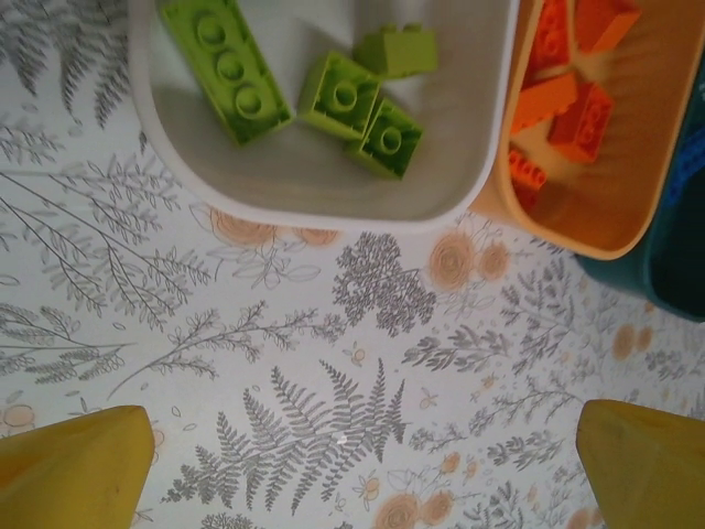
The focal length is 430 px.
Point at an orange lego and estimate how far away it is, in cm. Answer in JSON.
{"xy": [603, 21], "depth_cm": 30.0}
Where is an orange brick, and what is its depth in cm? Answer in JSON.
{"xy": [544, 99], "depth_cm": 27.0}
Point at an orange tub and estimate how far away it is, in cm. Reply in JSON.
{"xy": [593, 209], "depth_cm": 32.3}
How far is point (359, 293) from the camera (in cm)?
26.7
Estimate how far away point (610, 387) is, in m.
0.438
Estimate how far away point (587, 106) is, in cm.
31.1
